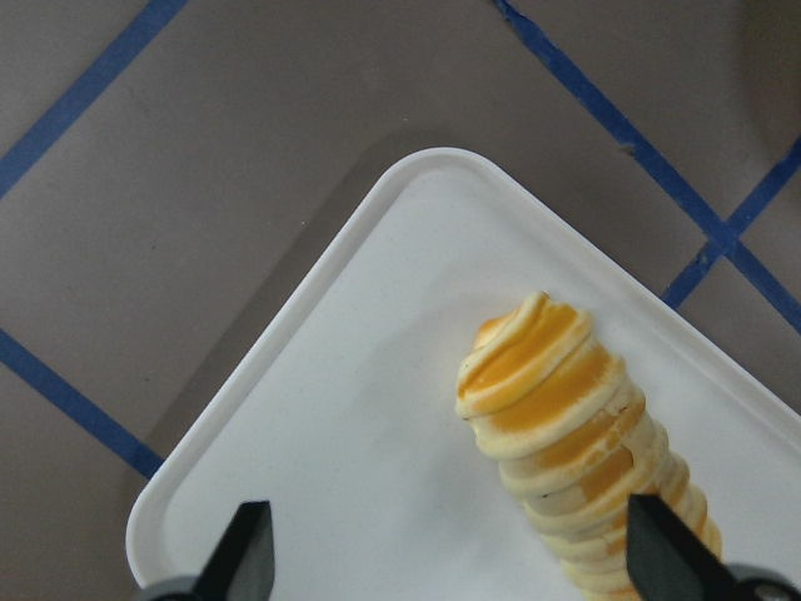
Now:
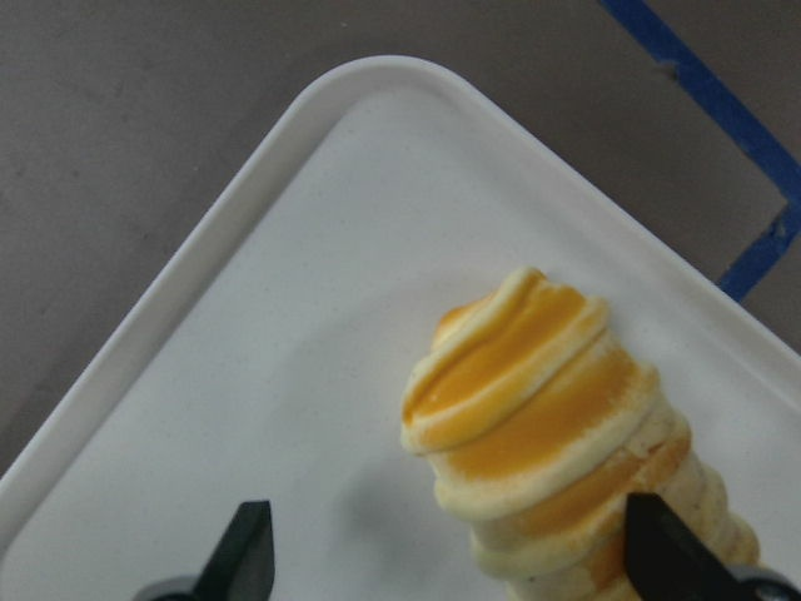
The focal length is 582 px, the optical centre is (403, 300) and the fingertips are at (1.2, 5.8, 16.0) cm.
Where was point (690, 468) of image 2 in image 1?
[645, 422]
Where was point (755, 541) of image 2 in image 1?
[686, 468]
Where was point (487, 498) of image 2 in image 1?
[517, 443]
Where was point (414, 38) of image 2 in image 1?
[453, 127]
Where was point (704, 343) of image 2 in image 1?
[653, 338]
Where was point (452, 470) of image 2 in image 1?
[492, 426]
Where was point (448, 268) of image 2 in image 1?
[481, 290]
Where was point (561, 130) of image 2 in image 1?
[555, 192]
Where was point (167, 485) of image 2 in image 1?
[286, 447]
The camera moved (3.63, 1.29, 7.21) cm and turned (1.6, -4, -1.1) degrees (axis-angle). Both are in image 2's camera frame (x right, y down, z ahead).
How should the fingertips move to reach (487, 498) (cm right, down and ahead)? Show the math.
In image 1: (517, 443)
Lens distortion: small
Without the rotation = (517, 443) rotated by (-1.6, 4, 1.1) degrees = (558, 465)
Disparity in x = 558 - 487 = 71 px
Pixels from centre = 558 - 403 = 155 px
Depth = (focal length · move right - pixels from centre · move ahead) / disparity = (582 · 3.63 - 155 · 7.21) / 71 = (2112.66 - 1117.55) / 71 = 995.11 / 71 = 14.0 cm
Right of the camera = (x - centre x) · depth / focal length = (487 - 403) · 14.0 / 582 = 2.0 cm
Down from the camera = (y - centre y) · depth / focal length = (498 - 300) · 14.0 / 582 = 4.8 cm
Offset = (right, down, depth) - fingertips = (2.0, 4.8, 14.0) - (1.2, 5.8, 16.0) = (0.8, -1.0, -2.0) cm
Between the fingers? maybe
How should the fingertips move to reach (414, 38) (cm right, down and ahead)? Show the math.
In image 1: (453, 127)
Lens distortion: small
Without the rotation = (453, 127) rotated by (-1.6, 4, 1.1) degrees = (497, 145)
Disparity in y = 145 - 38 = 107 px
Pixels from centre = 145 - 300 = -155 px
Depth = (focal length · move down - pixels from centre · move ahead) / disparity = (582 · 1.29 - (-155) · 7.21) / 107 = (750.78 - (-1117.55)) / 107 = 1868.33 / 107 = 17.5 cm
Right of the camera = (x - centre x) · depth / focal length = (414 - 403) · 17.5 / 582 = 0.3 cm
Down from the camera = (y - centre y) · depth / focal length = (38 - 300) · 17.5 / 582 = -7.9 cm
Offset = (right, down, depth) - fingertips = (0.3, -7.9, 17.5) - (1.2, 5.8, 16.0) = (-0.9, -13.7, 1.5) cm
Between the fingers? no
